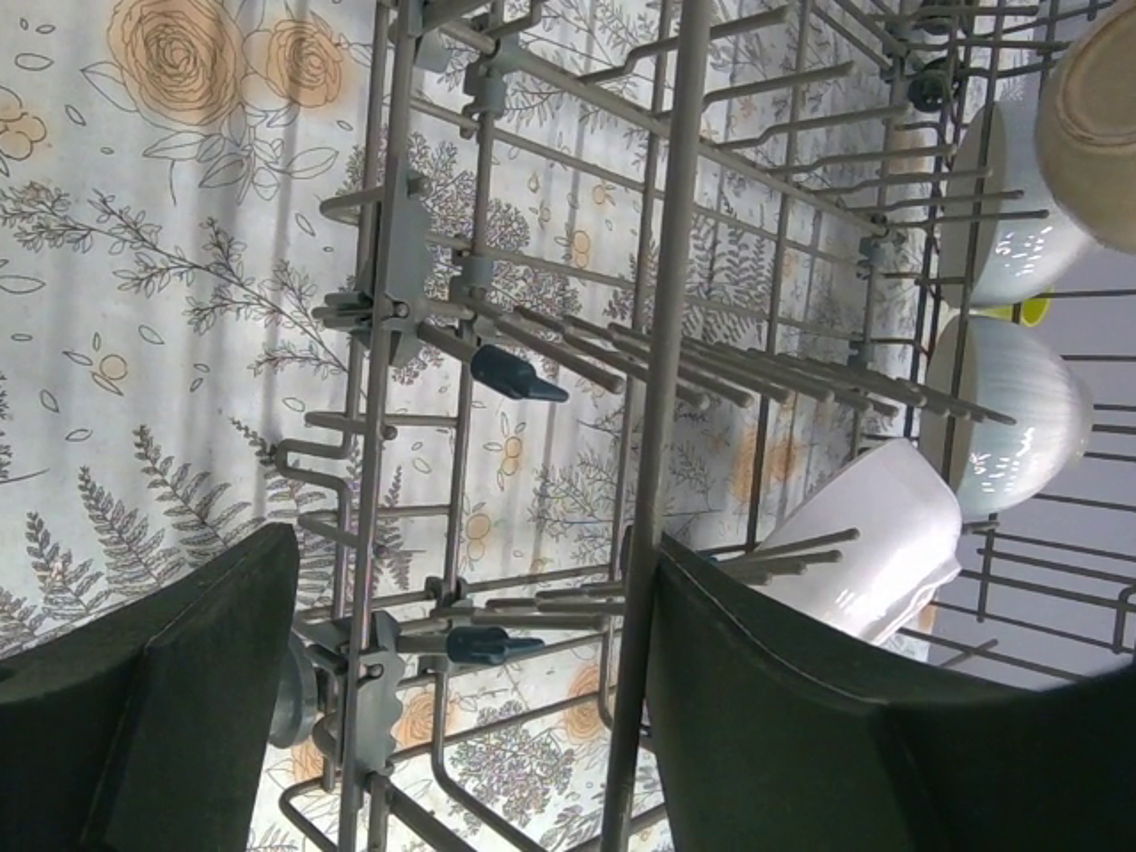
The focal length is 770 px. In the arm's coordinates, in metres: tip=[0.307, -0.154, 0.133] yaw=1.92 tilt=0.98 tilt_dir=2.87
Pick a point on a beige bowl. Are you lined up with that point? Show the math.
Beige bowl: at (1131, 105)
Where the gripper would land if it went straight down: (214, 454)
Gap right in the picture ≈ 0.294 m
Gap up in the picture ≈ 0.125 m
Picture right, in the arm's axes = (cos(yaw), sin(yaw)) = (cos(1.92), sin(1.92)) = (-0.342, 0.940)
Picture up, in the arm's axes = (-sin(yaw), cos(yaw)) = (-0.940, -0.342)
Move = gap right × picture right + gap up × picture up = 0.294 × (-0.342, 0.940) + 0.125 × (-0.940, -0.342) = (-0.218, 0.234) m
Target = tip + move = (0.307, -0.154) + (-0.218, 0.234) = (0.089, 0.080) m
Length of the move = √((-0.218)² + 0.234²) = 0.320 m
Lined up (within 0.02 m)? 0.320 ≥ 0.02, so no
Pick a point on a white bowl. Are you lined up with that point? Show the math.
White bowl: at (886, 497)
Where the gripper would land if it went straight down: (214, 454)
Gap right in the picture ≈ 0.219 m
Gap up in the picture ≈ -0.025 m
Picture right, in the arm's axes = (cos(yaw), sin(yaw)) = (cos(1.92), sin(1.92)) = (-0.342, 0.940)
Picture up, in the arm's axes = (-sin(yaw), cos(yaw)) = (-0.940, -0.342)
Move = gap right × picture right + gap up × picture up = 0.219 × (-0.342, 0.940) + (-0.025) × (-0.940, -0.342) = (-0.051, 0.214) m
Target = tip + move = (0.307, -0.154) + (-0.051, 0.214) = (0.256, 0.060) m
Length of the move = √((-0.051)² + 0.214²) = 0.220 m
Lined up (within 0.02 m)? 0.220 ≥ 0.02, so no
